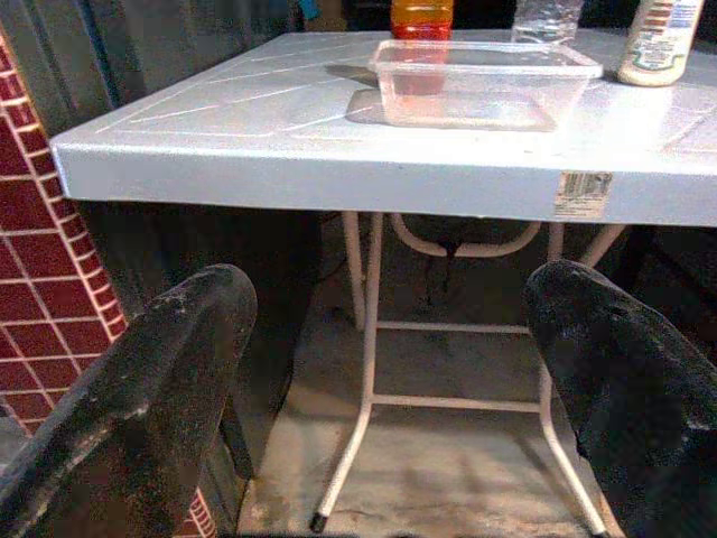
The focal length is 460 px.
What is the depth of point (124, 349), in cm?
6.6
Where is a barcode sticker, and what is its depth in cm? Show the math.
Pixel: (584, 191)
Edge pixels: (557, 194), (607, 196)
Apparent size = √((607 - 557)² + (196 - 194)²) = 50 px
Actual size ≈ 3.1 cm
Distance from the camera = focal length × actual size / apparent size = 460 × 3.1 / 50 = 28.5 cm
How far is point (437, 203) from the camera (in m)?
0.30
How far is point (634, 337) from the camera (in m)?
0.07
